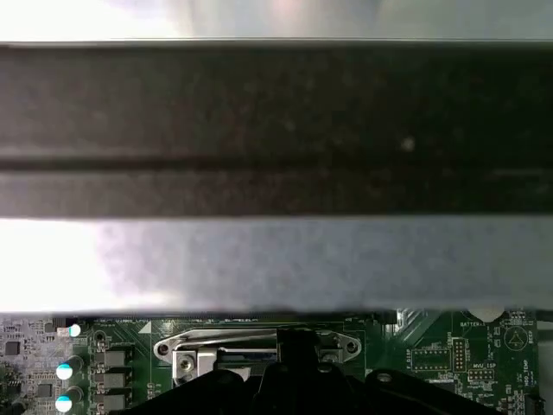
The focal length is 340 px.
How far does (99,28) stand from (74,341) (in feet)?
0.578

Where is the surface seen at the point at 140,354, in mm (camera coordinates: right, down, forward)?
(-68, 71, 169)

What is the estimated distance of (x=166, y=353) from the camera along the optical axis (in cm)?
17.0

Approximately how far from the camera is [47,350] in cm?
16.8

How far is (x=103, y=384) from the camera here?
0.548ft

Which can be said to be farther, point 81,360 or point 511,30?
point 511,30

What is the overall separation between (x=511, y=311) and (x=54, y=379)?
0.234 m

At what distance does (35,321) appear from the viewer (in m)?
0.169

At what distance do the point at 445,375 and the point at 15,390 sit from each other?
0.214m

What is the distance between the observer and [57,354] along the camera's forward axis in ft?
0.552

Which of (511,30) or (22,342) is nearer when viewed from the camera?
(22,342)

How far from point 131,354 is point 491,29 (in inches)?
10.56

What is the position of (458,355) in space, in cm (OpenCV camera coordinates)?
(9.3, 7.3, 17.2)

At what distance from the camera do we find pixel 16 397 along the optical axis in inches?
6.59

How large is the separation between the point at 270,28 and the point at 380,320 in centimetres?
17.4

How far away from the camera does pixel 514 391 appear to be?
0.172m

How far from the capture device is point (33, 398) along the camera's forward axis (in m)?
0.167

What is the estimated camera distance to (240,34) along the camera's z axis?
0.661 ft

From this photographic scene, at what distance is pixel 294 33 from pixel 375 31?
4.8cm

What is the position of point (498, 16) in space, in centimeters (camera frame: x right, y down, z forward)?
(13.0, -11.4, 19.7)
